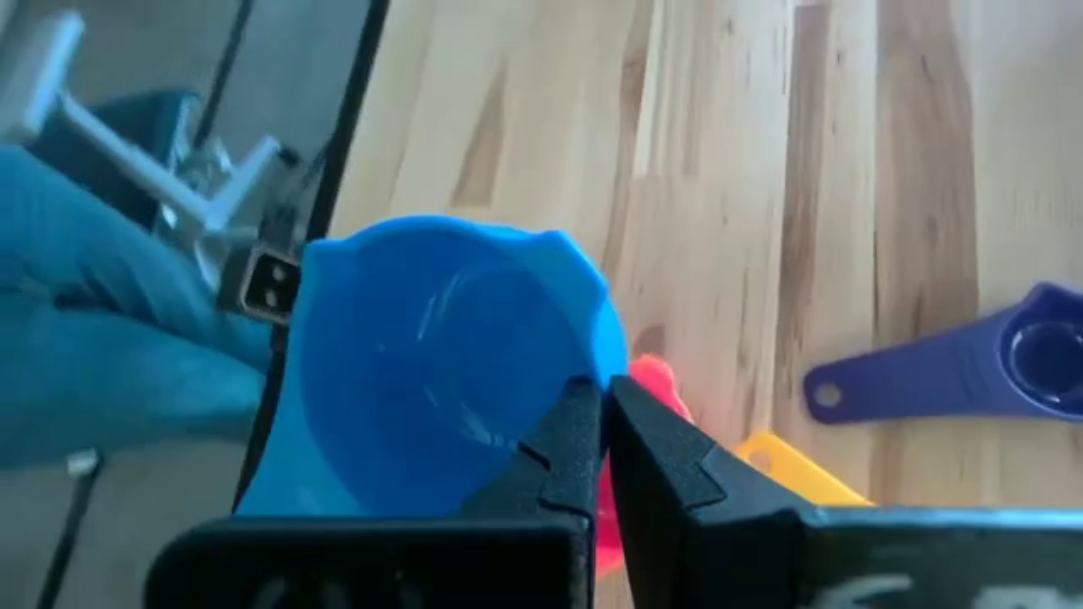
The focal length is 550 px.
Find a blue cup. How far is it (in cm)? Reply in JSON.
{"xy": [457, 313], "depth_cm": 13.6}
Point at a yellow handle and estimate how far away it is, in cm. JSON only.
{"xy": [765, 450], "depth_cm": 24.6}
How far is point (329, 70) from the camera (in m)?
1.739
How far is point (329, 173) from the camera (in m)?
0.429
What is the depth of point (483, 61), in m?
0.407
